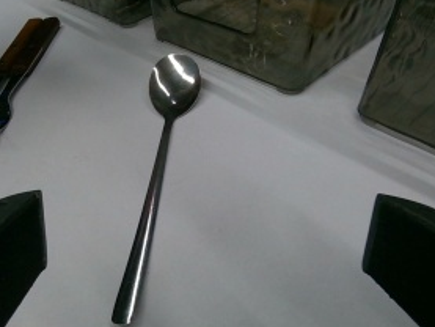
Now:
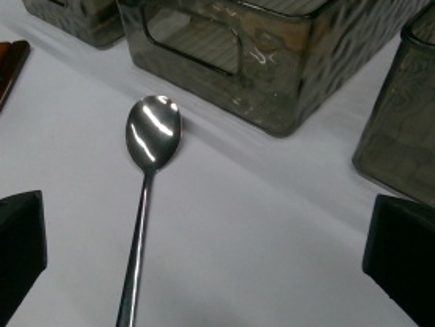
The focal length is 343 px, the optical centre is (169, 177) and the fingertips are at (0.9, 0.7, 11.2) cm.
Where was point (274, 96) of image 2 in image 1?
[286, 52]
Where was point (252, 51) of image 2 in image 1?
[268, 10]
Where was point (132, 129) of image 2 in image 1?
[156, 77]
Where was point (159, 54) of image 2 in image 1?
[182, 25]
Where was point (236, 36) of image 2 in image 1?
out of view
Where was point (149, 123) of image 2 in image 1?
[172, 72]
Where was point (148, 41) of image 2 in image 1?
[173, 12]
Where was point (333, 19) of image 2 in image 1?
out of view
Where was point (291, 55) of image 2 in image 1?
[303, 14]
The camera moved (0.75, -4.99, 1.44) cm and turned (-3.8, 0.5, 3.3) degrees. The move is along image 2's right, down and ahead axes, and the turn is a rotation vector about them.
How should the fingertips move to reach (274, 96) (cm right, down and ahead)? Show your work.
In image 1: (286, 52)
Lens distortion: small
Without the rotation = (286, 52) rotated by (3.8, -0.5, -3.3) degrees = (278, 19)
Parallax in y = 19 - 96 = -77 px
Pixels from centre = 19 - 177 = -158 px
Depth = (focal length · move down - pixels from centre · move ahead) / parallax = (343 · (-4.99) - (-158) · 1.44) / (-77) = (-1711.57 - (-227.52)) / (-77) = -1484.05 / (-77) = 19.3 cm
Right of the camera = (x - centre x) · depth / focal length = (274 - 169) · 19.3 / 343 = 5.9 cm
Down from the camera = (y - centre y) · depth / focal length = (96 - 177) · 19.3 / 343 = -4.6 cm
Offset = (right, down, depth) - fingertips = (5.9, -4.6, 19.3) - (0.9, 0.7, 11.2) = (5.0, -5.3, 8.1) cm
Between the fingers? no
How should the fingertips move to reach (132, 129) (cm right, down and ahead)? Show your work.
In image 1: (156, 77)
Lens distortion: small
Without the rotation = (156, 77) rotated by (3.8, -0.5, -3.3) degrees = (146, 53)
Parallax in y = 53 - 129 = -76 px
Pixels from centre = 53 - 177 = -124 px
Depth = (focal length · move down - pixels from centre · move ahead) / parallax = (343 · (-4.99) - (-124) · 1.44) / (-76) = (-1711.57 - (-178.56)) / (-76) = -1533.01 / (-76) = 20.2 cm
Right of the camera = (x - centre x) · depth / focal length = (132 - 169) · 20.2 / 343 = -2.2 cm
Down from the camera = (y - centre y) · depth / focal length = (129 - 177) · 20.2 / 343 = -2.8 cm
Offset = (right, down, depth) - fingertips = (-2.2, -2.8, 20.2) - (0.9, 0.7, 11.2) = (-3.1, -3.5, 9.0) cm
Between the fingers? no
